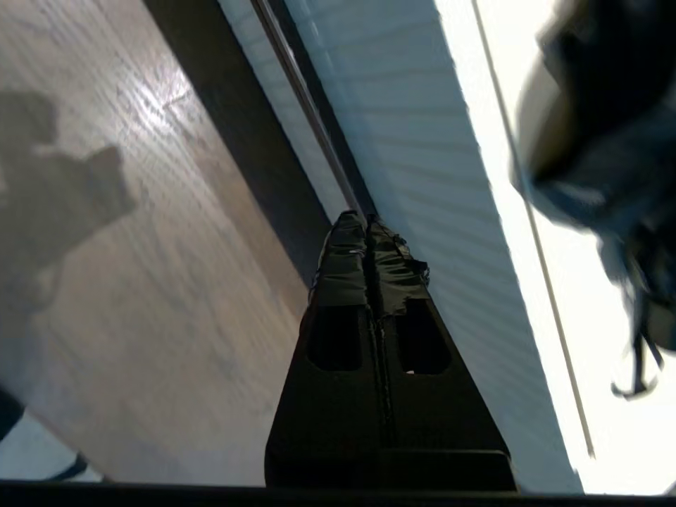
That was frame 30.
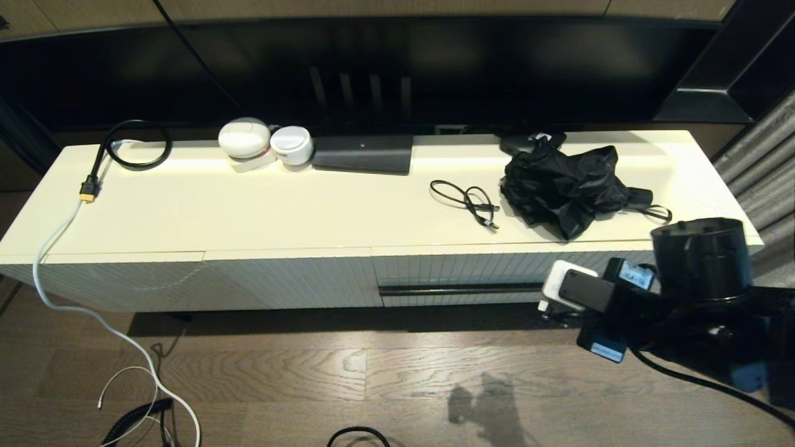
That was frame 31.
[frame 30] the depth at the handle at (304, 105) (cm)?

I'd say 34.7 centimeters.

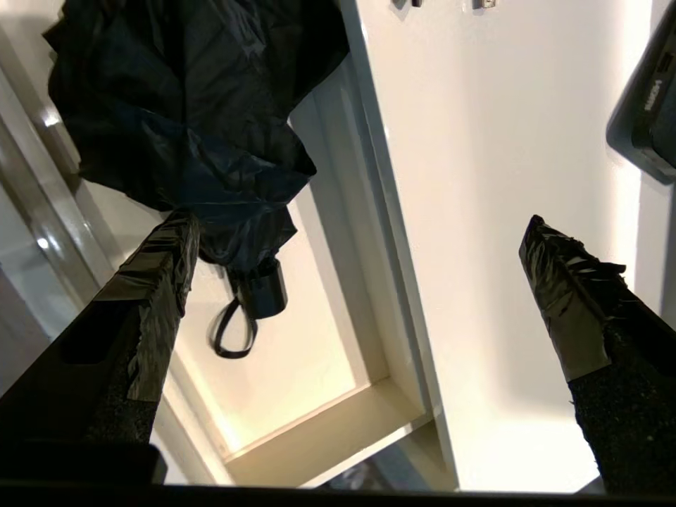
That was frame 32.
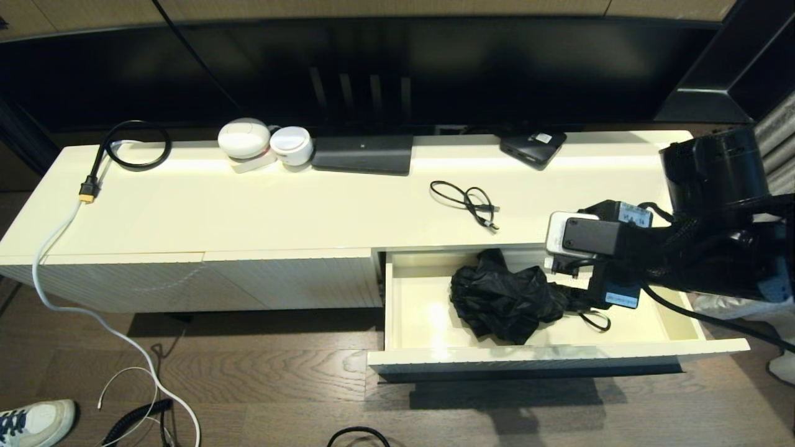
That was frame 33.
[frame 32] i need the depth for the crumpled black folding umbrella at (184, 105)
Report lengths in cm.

Roughly 22.8 centimeters from the viewpoint.

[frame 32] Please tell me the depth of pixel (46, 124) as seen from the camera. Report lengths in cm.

Approximately 27.0 centimeters.

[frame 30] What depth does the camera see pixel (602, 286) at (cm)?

29.5 centimeters.

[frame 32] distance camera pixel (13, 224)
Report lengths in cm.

It's 19.6 centimeters away.

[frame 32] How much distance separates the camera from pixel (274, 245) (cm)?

Roughly 32.5 centimeters.

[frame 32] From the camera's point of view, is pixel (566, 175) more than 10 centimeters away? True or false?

True

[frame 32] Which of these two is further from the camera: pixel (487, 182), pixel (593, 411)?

Pixel (487, 182) is the farther one.

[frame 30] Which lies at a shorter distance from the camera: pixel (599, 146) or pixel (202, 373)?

Pixel (599, 146) is nearer.

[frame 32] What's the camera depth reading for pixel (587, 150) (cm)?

It's 30.6 centimeters away.

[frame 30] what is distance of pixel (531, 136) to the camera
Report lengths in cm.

Its depth is about 23.3 centimeters.

